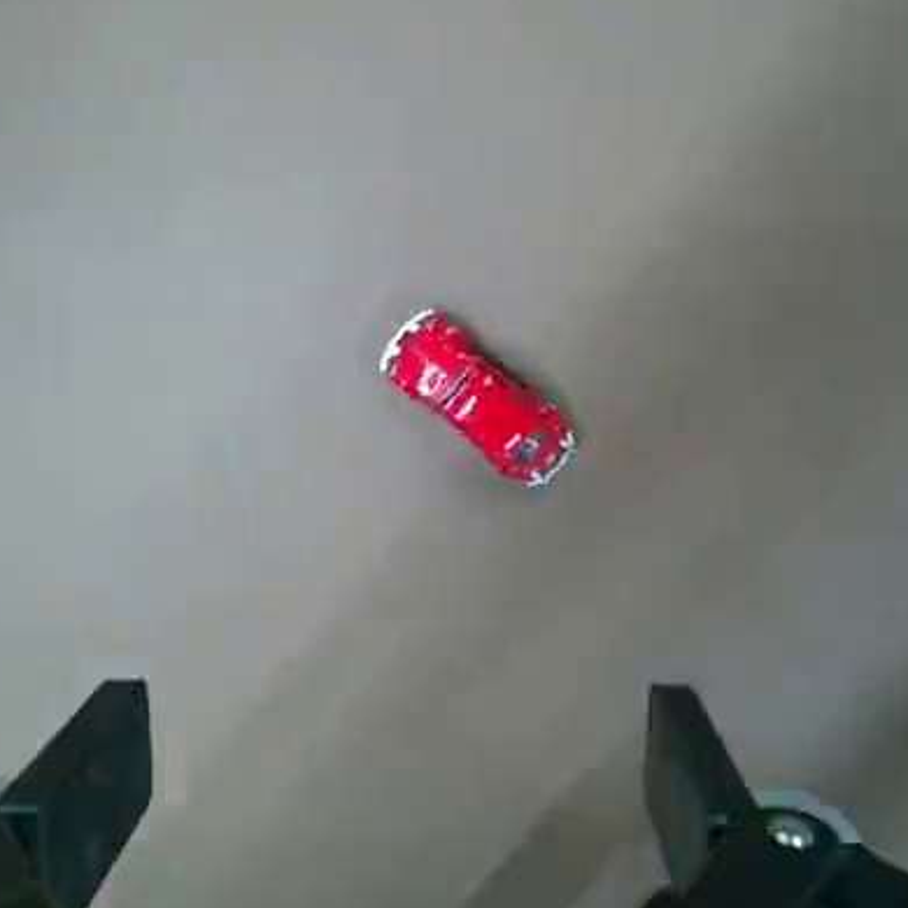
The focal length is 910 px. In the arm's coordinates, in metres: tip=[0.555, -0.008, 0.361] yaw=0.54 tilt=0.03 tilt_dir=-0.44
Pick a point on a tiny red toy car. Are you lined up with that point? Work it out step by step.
Tiny red toy car: at (434, 359)
Spot straight below the gripper: (437, 410)
Offset right in the picture ≈ -0.002 m
Offset up in the picture ≈ 0.028 m
Picture right, in the arm's axes = (cos(yaw), sin(yaw)) = (cos(0.54), sin(0.54)) = (0.858, 0.514)
Picture up, in the arm's axes = (-sin(yaw), cos(yaw)) = (-0.514, 0.858)
Move = offset right × picture right + offset up × picture up = -0.002 × (0.858, 0.514) + 0.028 × (-0.514, 0.858) = (-0.016, 0.023) m
Goal = tip + move = (0.555, -0.008) + (-0.016, 0.023) = (0.539, 0.015) m
Length of the move = √((-0.016)² + 0.023²) = 0.028 m
Lined up (within 0.02 m)? 0.028 ≥ 0.02, so no
